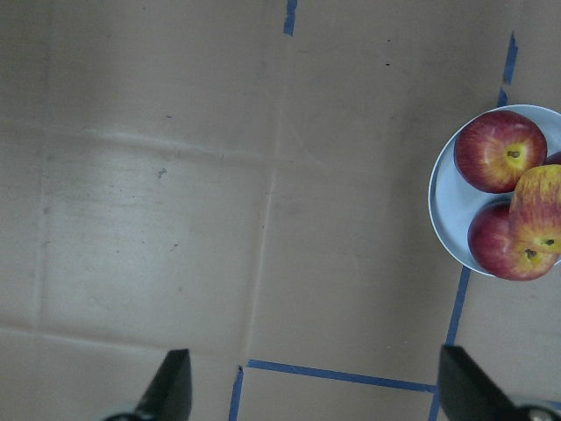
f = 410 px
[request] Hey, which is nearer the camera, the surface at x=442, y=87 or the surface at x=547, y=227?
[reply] The surface at x=547, y=227.
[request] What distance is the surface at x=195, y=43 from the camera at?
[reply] Approx. 42.5 centimeters.
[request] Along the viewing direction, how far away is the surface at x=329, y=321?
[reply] Approx. 46.9 centimeters.
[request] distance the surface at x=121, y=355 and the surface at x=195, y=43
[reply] Approx. 36.2 centimeters.
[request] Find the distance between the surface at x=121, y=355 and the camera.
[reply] Approx. 47.7 centimeters.
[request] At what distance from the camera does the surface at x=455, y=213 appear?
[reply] Approx. 44.2 centimeters.
